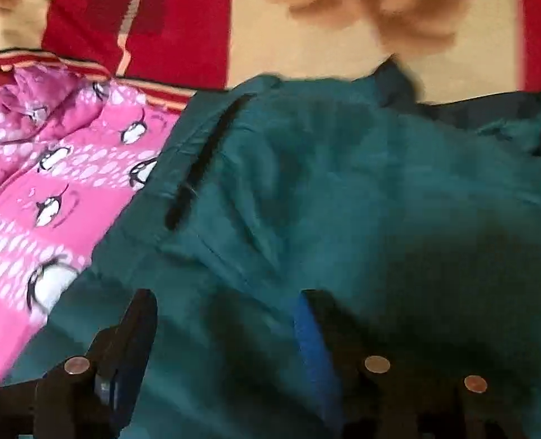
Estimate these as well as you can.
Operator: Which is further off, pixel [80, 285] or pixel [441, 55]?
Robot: Pixel [441, 55].
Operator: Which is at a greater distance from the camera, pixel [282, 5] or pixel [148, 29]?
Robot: Pixel [148, 29].
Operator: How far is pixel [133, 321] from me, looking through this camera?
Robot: 0.089 metres.
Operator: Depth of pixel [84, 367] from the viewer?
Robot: 0.067 metres.
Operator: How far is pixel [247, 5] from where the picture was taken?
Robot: 0.293 metres.
